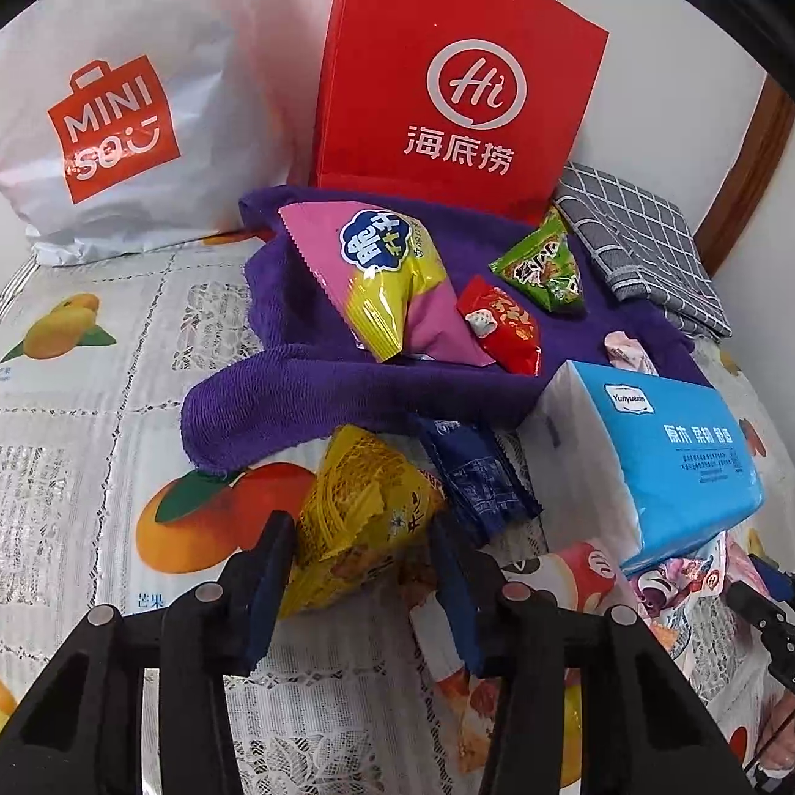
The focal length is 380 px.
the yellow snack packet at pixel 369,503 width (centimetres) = 3
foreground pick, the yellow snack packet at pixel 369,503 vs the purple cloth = yellow snack packet
